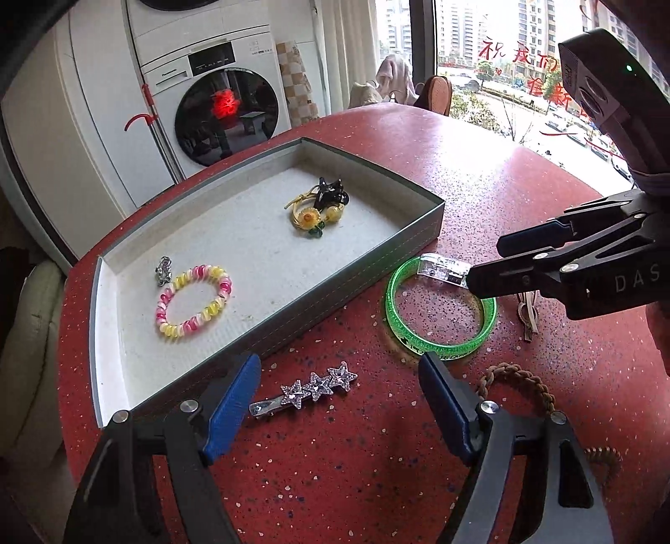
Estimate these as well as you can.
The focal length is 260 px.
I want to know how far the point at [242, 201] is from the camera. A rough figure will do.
Close to 261 millimetres.
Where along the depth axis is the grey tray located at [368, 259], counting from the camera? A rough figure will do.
Depth: 152 millimetres.
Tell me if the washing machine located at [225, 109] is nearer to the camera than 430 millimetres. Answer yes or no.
no
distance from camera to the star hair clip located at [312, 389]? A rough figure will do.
I'd estimate 131 millimetres.
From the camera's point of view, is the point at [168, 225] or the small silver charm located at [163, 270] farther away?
The point at [168, 225] is the more distant one.
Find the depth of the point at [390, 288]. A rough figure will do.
Its depth is about 158 millimetres.
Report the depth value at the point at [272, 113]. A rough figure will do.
1009 millimetres from the camera.
